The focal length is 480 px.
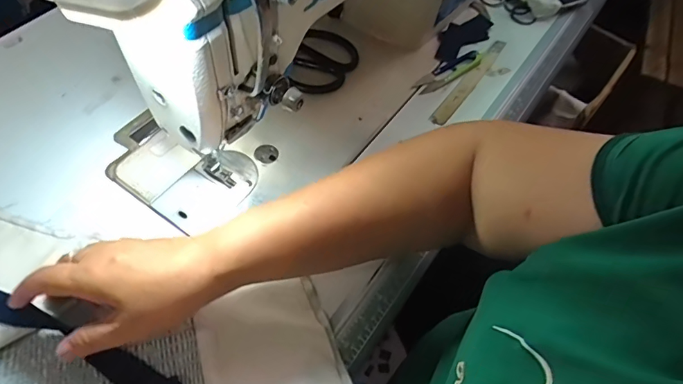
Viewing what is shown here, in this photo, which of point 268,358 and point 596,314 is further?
point 268,358

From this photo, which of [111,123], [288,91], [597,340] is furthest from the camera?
[111,123]

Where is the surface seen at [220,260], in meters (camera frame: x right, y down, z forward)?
(-0.080, 0.045, 0.317)

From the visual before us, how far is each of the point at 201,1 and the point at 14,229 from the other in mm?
286

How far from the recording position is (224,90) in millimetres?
332

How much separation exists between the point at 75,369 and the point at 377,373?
0.806m

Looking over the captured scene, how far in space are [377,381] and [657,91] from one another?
858 mm

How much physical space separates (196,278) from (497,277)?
0.683 feet

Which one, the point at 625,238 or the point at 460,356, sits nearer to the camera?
the point at 625,238

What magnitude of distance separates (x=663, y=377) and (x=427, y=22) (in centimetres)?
45.5

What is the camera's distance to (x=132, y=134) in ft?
1.569

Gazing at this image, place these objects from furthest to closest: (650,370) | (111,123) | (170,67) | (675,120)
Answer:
(675,120), (111,123), (170,67), (650,370)

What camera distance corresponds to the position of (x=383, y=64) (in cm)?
56.3

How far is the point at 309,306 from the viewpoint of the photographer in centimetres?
39.8

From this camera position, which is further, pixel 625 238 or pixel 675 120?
pixel 675 120

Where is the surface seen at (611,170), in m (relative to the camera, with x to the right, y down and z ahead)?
(0.153, -0.012, 0.270)

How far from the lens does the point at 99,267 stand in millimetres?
319

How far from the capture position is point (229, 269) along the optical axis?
1.046ft

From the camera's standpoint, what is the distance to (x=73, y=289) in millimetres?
314

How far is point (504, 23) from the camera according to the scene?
0.617m

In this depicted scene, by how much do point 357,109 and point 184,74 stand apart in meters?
0.237

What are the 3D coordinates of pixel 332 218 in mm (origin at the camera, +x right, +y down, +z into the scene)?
(-6, 18, 325)

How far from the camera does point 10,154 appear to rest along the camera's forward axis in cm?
51.3
